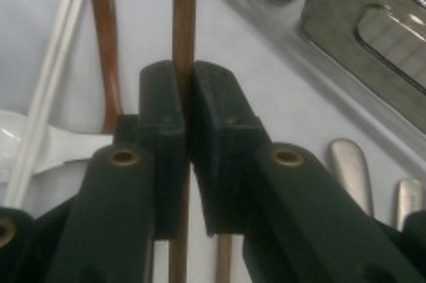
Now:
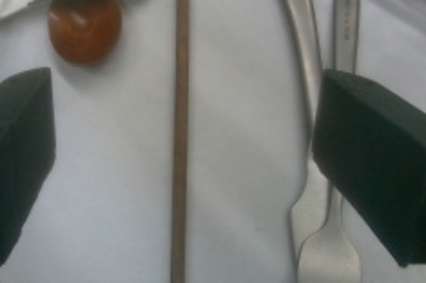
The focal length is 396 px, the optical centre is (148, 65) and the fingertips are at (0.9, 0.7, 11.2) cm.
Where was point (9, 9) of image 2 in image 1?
[45, 165]
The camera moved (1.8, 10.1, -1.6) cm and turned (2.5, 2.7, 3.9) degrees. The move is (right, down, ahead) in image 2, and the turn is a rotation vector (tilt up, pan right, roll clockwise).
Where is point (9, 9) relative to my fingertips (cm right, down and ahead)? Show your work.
In image 1: (45, 165)
Lens distortion: small
Without the rotation = (45, 165) rotated by (-2.5, -2.7, -3.9) degrees = (31, 193)
Parallax in y = 193 - 9 = 184 px
Pixels from centre = 193 - 65 = 128 px
Depth = (focal length * move down - pixels from centre * move ahead) / parallax = (396 * 10.1 - 128 * (-1.6)) / 184 = (3999.6 - (-204.8)) / 184 = 4204.4 / 184 = 22.8 cm
Right of the camera = (x - centre x) * depth / focal length = (9 - 148) * 22.8 / 396 = -8.0 cm
Down from the camera = (y - centre y) * depth / focal length = (9 - 65) * 22.8 / 396 = -3.2 cm
Offset = (right, down, depth) - fingertips = (-8.0, -3.2, 22.8) - (0.9, 0.7, 11.2) = (-8.9, -3.9, 11.6) cm
Would the fingertips close on that exact spot? no
